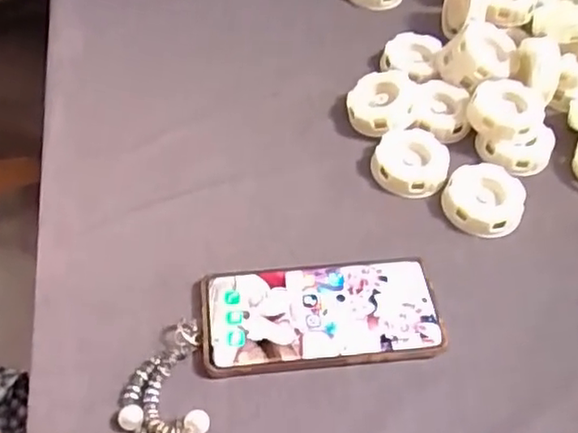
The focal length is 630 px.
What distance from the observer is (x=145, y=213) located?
1.614 ft

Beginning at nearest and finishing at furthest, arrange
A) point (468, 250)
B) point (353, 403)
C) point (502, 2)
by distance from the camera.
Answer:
point (353, 403) → point (468, 250) → point (502, 2)

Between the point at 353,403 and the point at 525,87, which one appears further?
the point at 525,87

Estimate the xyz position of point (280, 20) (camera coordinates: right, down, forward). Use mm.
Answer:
(-10, -213, 682)

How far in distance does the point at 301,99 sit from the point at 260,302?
0.230 m

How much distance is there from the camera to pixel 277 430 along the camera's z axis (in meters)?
0.401

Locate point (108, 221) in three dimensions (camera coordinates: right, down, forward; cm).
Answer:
(-14.1, 0.4, 48.8)

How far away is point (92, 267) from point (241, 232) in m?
0.114

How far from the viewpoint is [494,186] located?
0.516m

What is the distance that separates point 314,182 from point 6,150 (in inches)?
32.42

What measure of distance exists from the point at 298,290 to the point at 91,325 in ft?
0.484

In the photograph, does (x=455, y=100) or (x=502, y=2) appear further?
(x=502, y=2)

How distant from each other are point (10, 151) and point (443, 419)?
38.62 inches

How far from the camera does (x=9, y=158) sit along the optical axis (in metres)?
1.169

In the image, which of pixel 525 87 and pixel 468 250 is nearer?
pixel 468 250

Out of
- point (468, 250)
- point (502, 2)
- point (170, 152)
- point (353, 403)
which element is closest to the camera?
point (353, 403)

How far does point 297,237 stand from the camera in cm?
48.3

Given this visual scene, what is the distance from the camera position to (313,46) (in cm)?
65.0

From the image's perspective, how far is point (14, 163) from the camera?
118.9cm

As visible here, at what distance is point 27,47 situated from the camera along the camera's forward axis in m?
0.805

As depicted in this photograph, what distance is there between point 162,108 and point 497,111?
0.989 feet

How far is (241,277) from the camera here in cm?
45.3

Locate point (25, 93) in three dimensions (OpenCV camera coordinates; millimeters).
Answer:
(-333, -155, 792)
